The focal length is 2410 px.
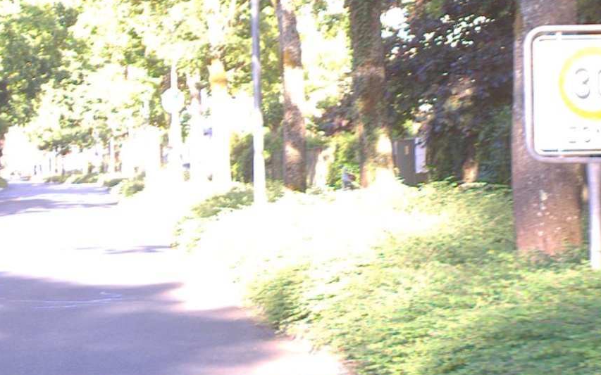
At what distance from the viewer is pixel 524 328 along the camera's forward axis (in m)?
11.7

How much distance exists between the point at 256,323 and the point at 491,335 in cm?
1192

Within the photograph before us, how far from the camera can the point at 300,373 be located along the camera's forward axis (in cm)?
1784

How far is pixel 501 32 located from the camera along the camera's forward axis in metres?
49.9

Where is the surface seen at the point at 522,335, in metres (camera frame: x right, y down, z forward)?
(1.02, 0.68, 11.14)

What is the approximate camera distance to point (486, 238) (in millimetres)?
19397

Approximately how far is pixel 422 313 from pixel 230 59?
1696 inches

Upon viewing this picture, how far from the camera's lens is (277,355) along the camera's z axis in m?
19.6

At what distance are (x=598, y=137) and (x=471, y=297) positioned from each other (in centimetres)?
222

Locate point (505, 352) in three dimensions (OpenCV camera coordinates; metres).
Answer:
(0.97, 0.78, 11.46)

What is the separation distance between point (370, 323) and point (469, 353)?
13.3 feet

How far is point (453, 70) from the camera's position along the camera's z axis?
46473mm

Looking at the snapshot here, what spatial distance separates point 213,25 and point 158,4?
14.6 metres

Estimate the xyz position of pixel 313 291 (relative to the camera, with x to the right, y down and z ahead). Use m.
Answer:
(0.11, 0.89, 20.67)

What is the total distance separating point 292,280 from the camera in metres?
23.4

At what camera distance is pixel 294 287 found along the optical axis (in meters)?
21.8

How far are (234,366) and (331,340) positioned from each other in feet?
2.51

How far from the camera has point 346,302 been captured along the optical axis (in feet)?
60.5
